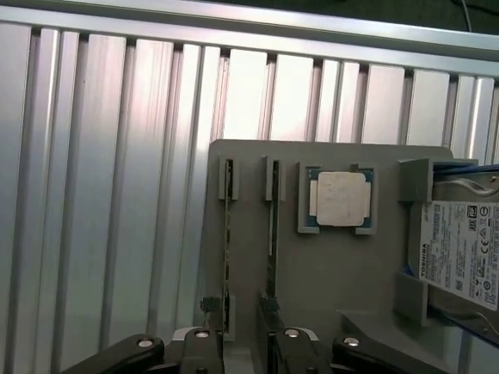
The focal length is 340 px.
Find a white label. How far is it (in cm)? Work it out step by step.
Location: (459, 231)
Edge pixels: (458, 295), (460, 202)
Apparent size = √((460 − 458)² + (295 − 202)²) = 93 px
Real size ≈ 6.1 cm
Distance from the camera = focal length × real size ÷ apparent size = 340 × 6.1 ÷ 93 = 22.3 cm
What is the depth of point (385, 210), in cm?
28.3
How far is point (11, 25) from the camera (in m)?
0.283
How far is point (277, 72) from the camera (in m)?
0.288
